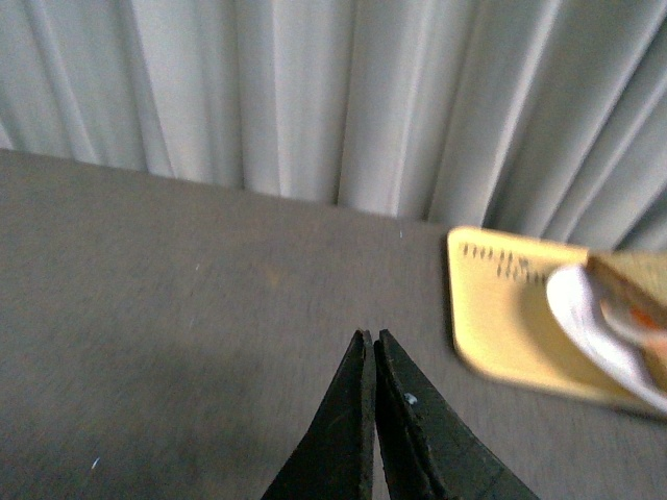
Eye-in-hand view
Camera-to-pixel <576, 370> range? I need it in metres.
0.357 meters
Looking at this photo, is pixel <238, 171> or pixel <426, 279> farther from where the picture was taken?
Pixel <238, 171>
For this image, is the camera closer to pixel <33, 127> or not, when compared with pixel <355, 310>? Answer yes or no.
No
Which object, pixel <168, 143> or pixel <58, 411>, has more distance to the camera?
Pixel <168, 143>
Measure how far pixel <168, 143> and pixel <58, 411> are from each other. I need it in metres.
0.363 meters
